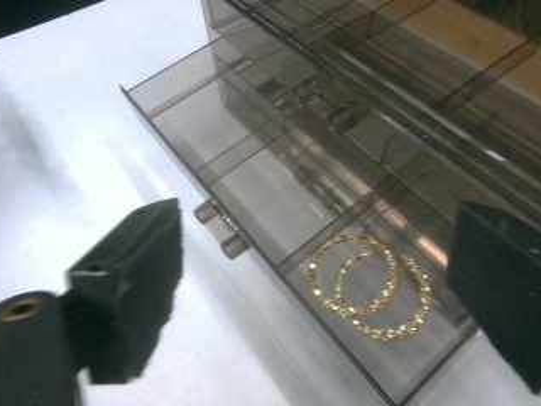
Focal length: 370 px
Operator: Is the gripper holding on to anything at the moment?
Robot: No, nothing
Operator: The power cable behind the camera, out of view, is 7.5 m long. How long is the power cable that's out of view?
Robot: The power cable is 7.5 m long.
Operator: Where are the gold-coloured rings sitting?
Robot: They are inside a compartment of the see-through drawer.
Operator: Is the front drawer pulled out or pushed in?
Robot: The drawer is pulled out.
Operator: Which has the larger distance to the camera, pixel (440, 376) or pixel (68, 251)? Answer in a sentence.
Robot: Of pixel (440, 376) and pixel (68, 251), the one sitting further away is pixel (68, 251).
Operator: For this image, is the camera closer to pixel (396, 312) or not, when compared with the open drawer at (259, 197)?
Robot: Yes.
